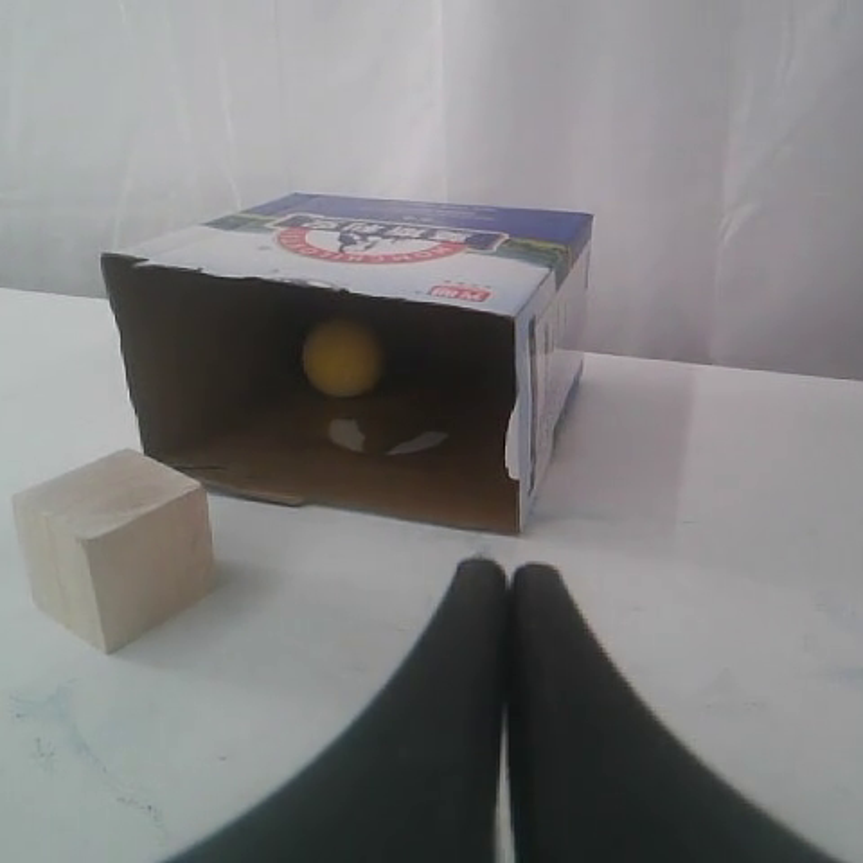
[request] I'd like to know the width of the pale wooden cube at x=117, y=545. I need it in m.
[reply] Around 0.089 metres, I'd say.
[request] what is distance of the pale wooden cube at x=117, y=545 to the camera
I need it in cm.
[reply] Somewhere near 39.5 centimetres.
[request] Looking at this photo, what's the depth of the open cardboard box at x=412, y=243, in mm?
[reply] 559 millimetres or so.
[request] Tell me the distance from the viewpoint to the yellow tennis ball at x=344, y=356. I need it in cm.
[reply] Roughly 65.5 centimetres.
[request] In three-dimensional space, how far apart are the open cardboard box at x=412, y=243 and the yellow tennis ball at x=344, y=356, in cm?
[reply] Estimated: 13.2 centimetres.
